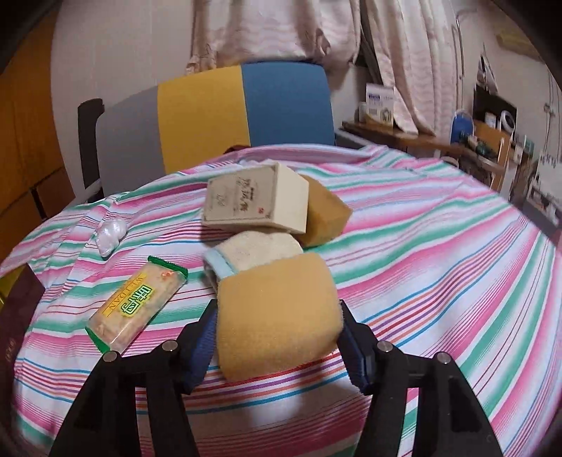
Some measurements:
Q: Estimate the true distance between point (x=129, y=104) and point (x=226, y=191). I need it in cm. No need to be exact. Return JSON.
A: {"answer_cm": 96}
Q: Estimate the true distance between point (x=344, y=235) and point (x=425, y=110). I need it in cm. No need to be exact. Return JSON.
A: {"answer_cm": 134}
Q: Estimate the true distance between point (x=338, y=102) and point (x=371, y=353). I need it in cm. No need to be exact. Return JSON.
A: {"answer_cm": 133}
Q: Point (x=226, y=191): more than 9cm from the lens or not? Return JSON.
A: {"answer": true}
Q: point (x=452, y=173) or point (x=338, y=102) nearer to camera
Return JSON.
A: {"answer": "point (x=452, y=173)"}
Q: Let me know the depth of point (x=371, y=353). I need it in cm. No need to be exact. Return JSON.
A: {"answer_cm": 7}
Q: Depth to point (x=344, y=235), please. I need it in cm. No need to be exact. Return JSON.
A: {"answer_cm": 23}
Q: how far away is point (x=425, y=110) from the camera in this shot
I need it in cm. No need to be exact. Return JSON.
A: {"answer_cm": 89}
